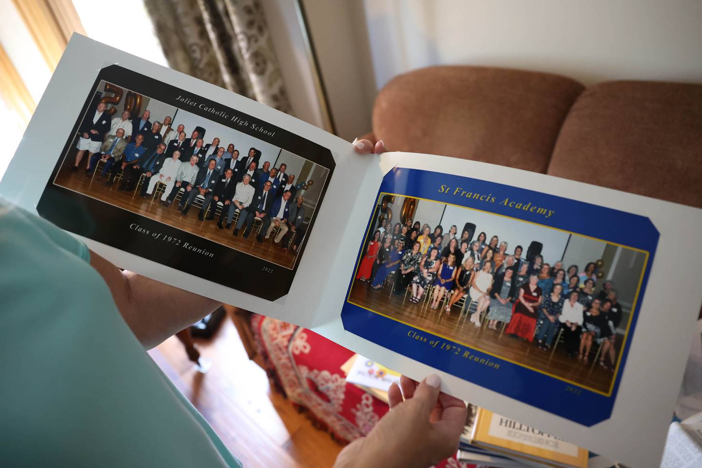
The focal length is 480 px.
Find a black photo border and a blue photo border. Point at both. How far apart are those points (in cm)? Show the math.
Black photo border: pixel (137, 224), depth ≈ 40.9 cm
Blue photo border: pixel (481, 360), depth ≈ 37.5 cm
Difference across the image ≈ 30.3 cm
Depth difference = 40.9 - 37.5 = 3.4 cm
Straight-line distance = √(difference across the image² + depth difference²) = √(30.3² + 3.4²) = 30.5 cm
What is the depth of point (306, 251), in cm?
43.2
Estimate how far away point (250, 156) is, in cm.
42.7
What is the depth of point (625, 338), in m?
0.342
